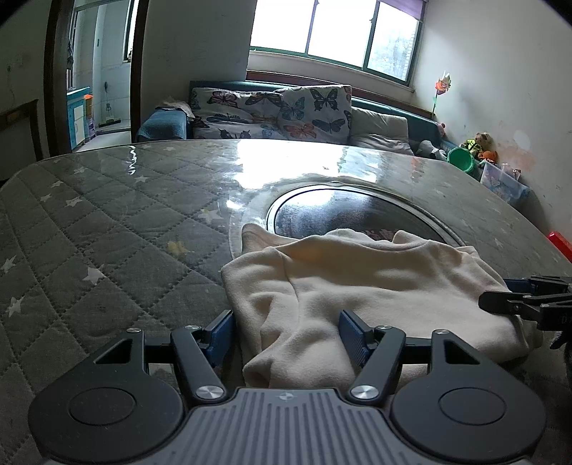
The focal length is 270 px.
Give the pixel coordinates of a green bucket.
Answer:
[461,159]

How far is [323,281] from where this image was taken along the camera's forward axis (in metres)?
0.187

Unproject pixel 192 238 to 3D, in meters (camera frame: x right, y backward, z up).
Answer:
(-0.093, -0.249, 0.014)

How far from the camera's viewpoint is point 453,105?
213.3 cm

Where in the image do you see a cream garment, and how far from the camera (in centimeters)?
(375, 279), 19.6 centimeters

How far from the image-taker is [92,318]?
0.516 ft

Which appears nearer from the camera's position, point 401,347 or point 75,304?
point 401,347

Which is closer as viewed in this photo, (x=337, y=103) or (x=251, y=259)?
(x=251, y=259)

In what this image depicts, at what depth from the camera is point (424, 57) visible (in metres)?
2.280

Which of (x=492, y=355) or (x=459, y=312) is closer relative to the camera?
(x=492, y=355)

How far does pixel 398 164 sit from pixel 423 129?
2189mm

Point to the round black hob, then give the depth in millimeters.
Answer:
[358,211], 345 millimeters

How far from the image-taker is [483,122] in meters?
1.831

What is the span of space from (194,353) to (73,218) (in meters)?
0.287

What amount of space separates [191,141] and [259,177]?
0.218 meters

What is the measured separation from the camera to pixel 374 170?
49.5 centimetres

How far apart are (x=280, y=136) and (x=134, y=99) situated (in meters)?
1.176

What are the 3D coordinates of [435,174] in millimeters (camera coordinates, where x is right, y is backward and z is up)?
(377, -586, 199)

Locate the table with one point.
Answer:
(107, 222)

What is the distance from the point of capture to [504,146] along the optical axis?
166.6 centimetres

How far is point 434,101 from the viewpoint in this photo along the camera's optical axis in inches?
91.97
